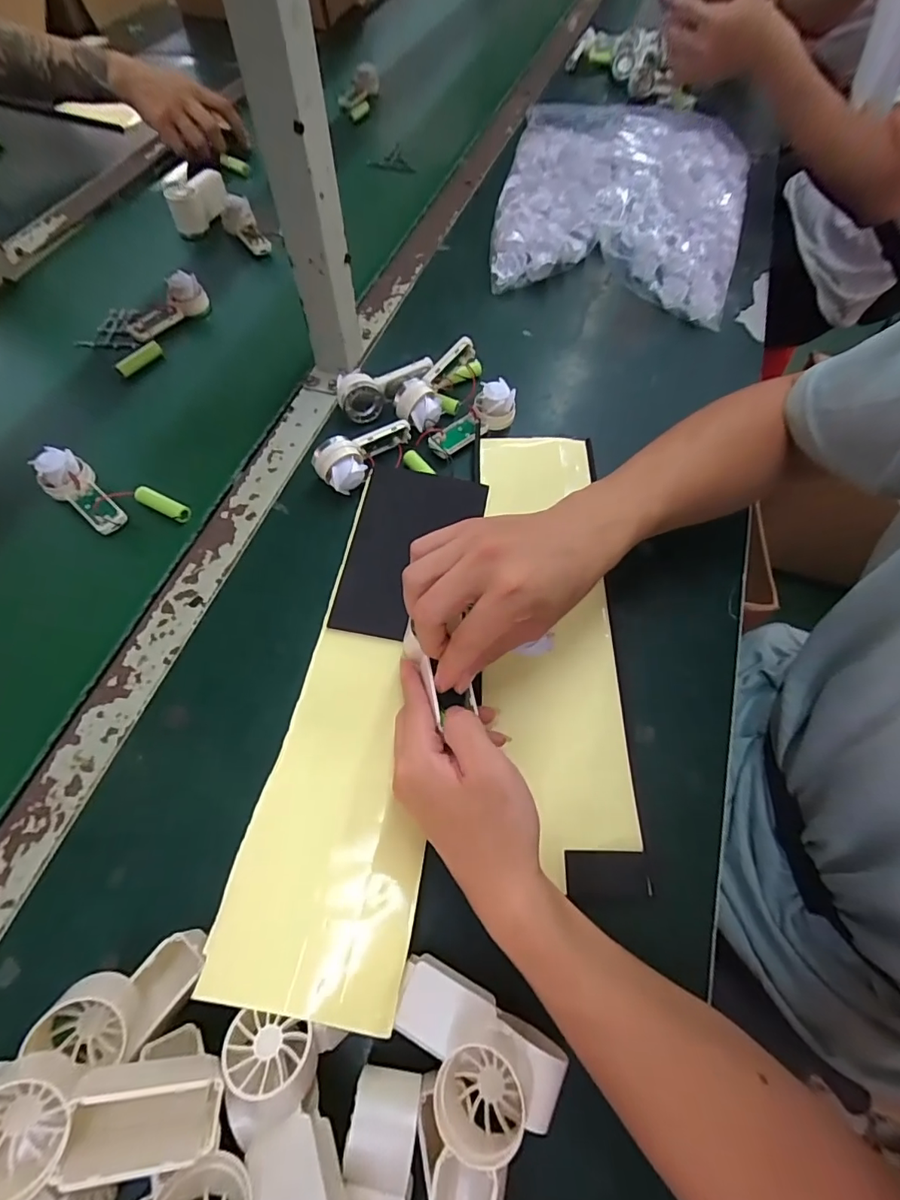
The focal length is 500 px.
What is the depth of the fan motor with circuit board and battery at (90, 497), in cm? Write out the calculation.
Edge pixels: (38, 454), (185, 522)
Actual size ~ 14.0 cm
Size in the image = sqrt((185 - 38)**2 + (522 - 454)**2) = 162 px
Depth = focal length * actual size / size in the image = 500 * 14.0 / 162 = 43.2 cm
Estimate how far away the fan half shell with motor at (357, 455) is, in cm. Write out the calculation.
Edge pixels: (333, 489), (406, 420)
Actual size ~ 8.9 cm
Size in the image = sqrt((406 - 333)**2 + (489 - 420)**2) = 100 px
Depth = focal length * actual size / size in the image = 500 * 8.9 / 100 = 44.5 cm
